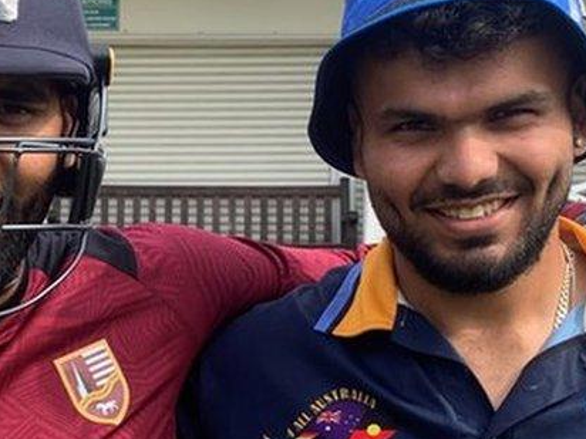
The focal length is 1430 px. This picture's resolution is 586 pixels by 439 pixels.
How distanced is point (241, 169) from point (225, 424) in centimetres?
965

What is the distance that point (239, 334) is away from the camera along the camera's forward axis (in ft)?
6.98

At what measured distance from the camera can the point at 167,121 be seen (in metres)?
11.6

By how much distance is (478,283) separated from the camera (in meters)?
1.91

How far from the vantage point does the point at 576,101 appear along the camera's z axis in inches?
79.7

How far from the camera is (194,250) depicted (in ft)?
7.55

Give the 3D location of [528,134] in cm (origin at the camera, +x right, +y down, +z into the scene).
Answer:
(31, -11, 191)

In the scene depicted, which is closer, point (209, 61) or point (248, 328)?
point (248, 328)

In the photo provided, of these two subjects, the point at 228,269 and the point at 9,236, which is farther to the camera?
the point at 228,269

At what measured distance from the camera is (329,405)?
77.4 inches

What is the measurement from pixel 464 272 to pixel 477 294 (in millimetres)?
61

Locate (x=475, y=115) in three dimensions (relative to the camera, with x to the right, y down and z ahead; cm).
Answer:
(24, -14, 189)

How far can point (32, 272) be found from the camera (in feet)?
6.65

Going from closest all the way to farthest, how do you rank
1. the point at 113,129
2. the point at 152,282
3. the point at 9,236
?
the point at 9,236
the point at 152,282
the point at 113,129

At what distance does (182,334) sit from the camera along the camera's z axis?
215 cm

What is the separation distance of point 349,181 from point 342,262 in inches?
324

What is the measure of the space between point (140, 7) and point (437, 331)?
9.57 metres

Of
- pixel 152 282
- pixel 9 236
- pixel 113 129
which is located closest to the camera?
pixel 9 236

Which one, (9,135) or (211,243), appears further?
(211,243)

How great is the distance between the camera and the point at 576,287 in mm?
2045

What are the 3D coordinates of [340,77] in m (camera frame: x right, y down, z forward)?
(0.07, -0.20, 2.05)

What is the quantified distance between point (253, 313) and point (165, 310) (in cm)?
14

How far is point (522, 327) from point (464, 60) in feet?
1.25
